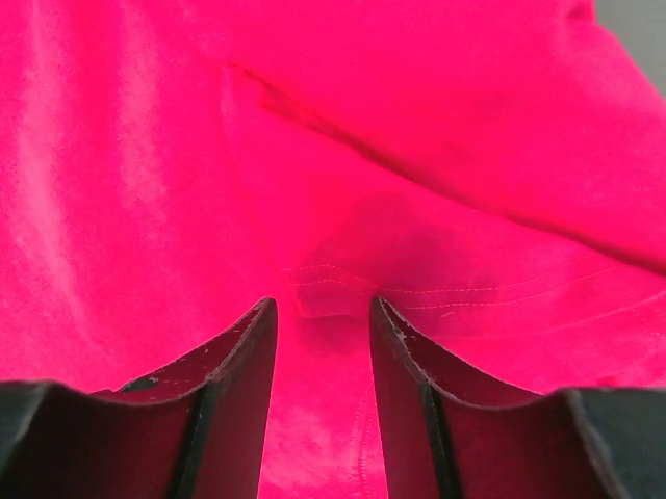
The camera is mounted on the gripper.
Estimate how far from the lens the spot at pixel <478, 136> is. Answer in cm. 14.3
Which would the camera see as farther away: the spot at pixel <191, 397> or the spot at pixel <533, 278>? spot at pixel <533, 278>
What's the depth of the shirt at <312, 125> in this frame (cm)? 14.5
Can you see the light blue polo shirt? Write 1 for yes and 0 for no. 0
